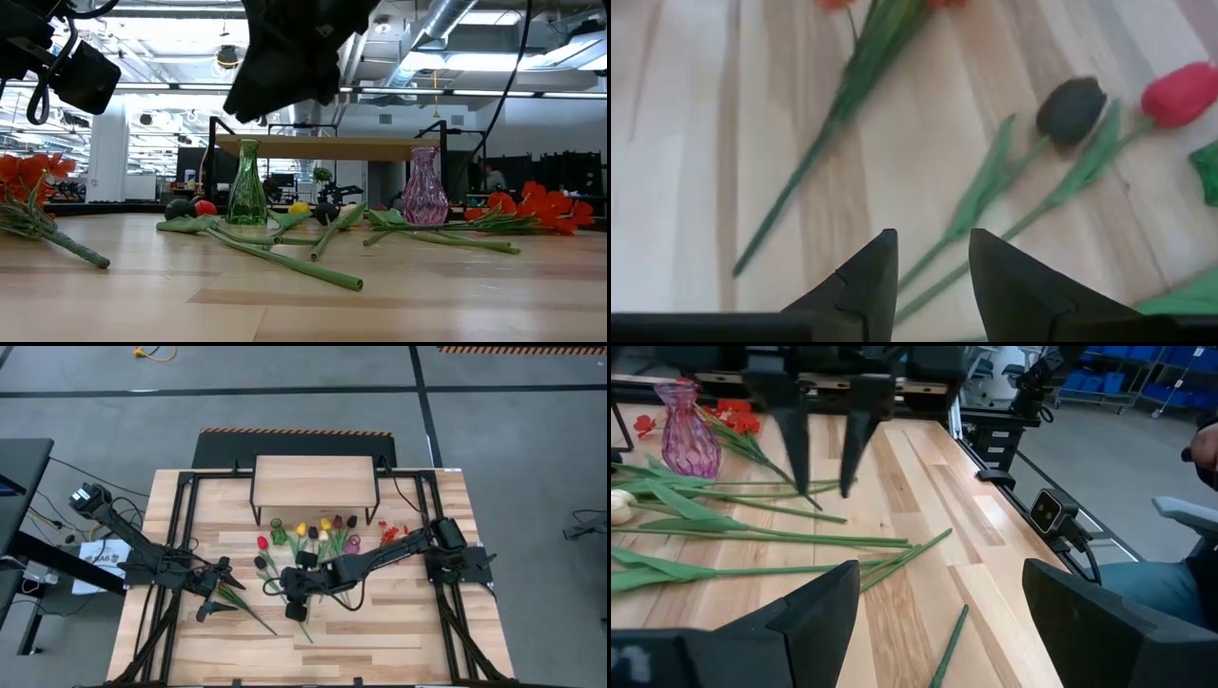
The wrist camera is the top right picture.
Only counting the approach direction, the red tulip @ (1185,92) is forward of the fingertip plane by 12 cm.
You point straight at the black tulip @ (1072,108) after moving 10 cm right and 2 cm up.
Along the gripper's pointing direction, the black tulip @ (1072,108) lies ahead of the fingertips by 12 cm.
The side of the gripper that the red tulip @ (1185,92) is on is the right.
